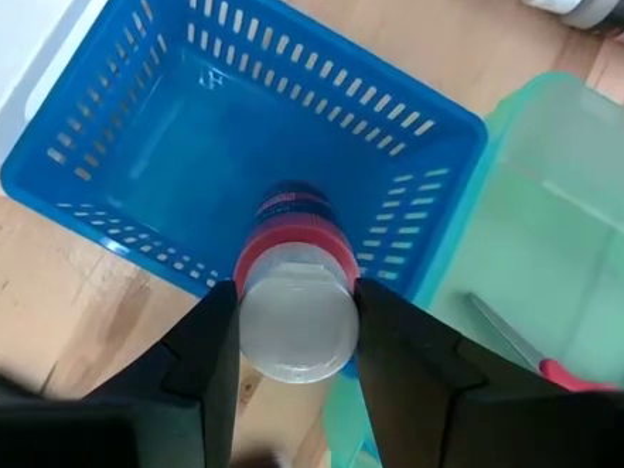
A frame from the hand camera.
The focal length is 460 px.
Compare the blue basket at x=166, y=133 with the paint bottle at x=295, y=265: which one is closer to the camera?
The paint bottle.

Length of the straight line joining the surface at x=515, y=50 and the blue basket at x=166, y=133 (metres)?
I'd say 0.194 metres.

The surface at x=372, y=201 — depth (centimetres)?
23.3 centimetres or so.

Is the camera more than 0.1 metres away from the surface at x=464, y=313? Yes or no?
yes

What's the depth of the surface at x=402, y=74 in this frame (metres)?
Roughly 0.185 metres from the viewpoint.

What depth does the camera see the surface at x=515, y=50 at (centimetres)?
That's 26.2 centimetres.

